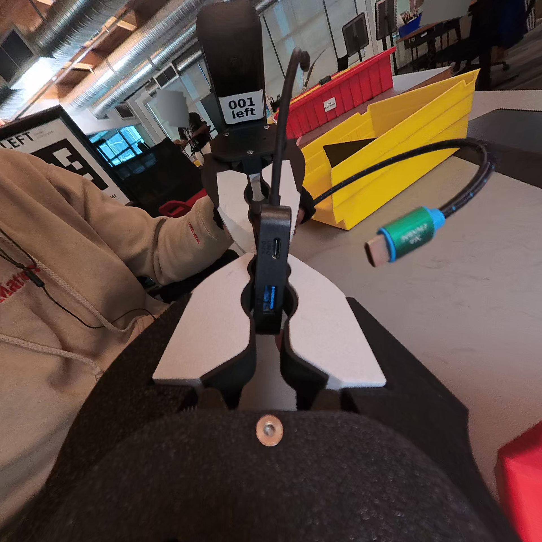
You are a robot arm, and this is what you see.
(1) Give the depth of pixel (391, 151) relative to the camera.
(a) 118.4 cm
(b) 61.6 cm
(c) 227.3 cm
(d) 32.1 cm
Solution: d
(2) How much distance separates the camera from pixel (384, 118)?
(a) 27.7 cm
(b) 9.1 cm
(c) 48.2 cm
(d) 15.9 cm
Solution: c
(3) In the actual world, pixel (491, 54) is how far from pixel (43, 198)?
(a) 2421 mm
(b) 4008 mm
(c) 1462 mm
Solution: b
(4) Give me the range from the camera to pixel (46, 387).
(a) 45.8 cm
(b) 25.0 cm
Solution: b
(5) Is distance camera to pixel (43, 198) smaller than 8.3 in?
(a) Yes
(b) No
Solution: b
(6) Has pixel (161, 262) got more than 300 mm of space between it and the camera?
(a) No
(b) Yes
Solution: b
